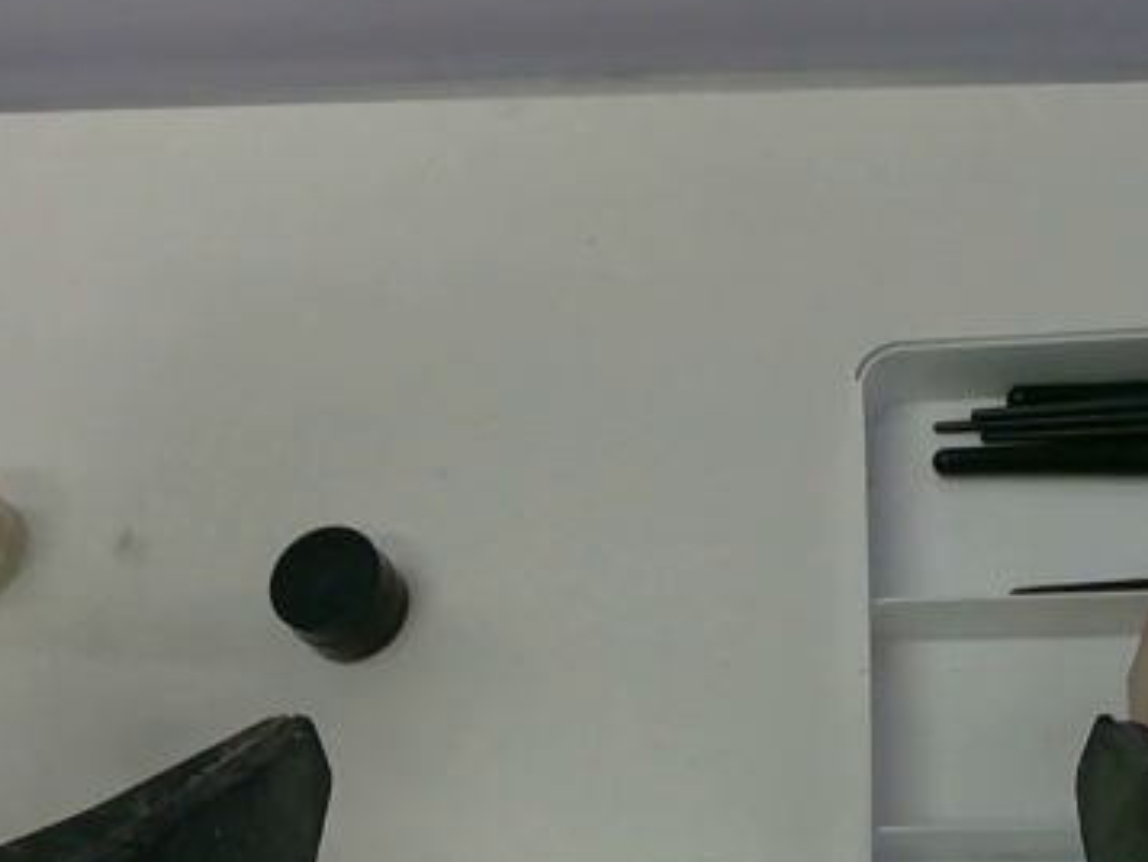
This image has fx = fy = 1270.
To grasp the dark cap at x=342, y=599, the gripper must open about 5.3 cm.
